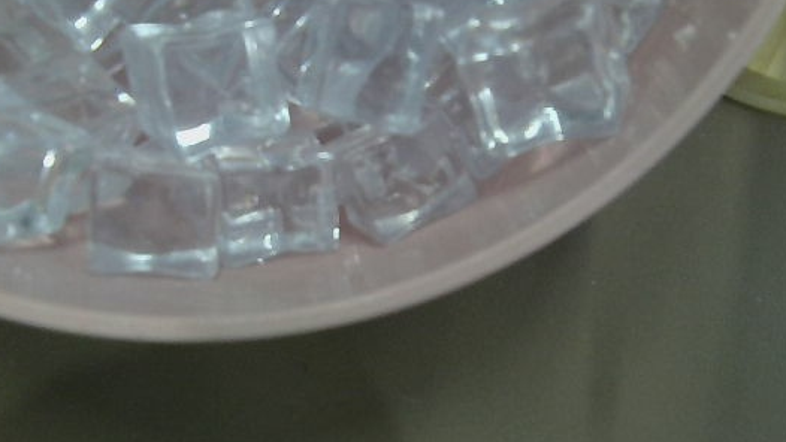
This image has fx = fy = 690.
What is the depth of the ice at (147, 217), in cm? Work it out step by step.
True span: about 2.2 cm
Edges: (90, 214), (216, 221)
Apparent span = sqrt((216 - 90)^2 + (221 - 214)^2) = 126 px
Depth = focal length * true span / apparent span = 690 * 2.2 / 126 = 12.0 cm
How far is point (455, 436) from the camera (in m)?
0.200
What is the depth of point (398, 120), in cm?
13.1
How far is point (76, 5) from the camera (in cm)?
14.5
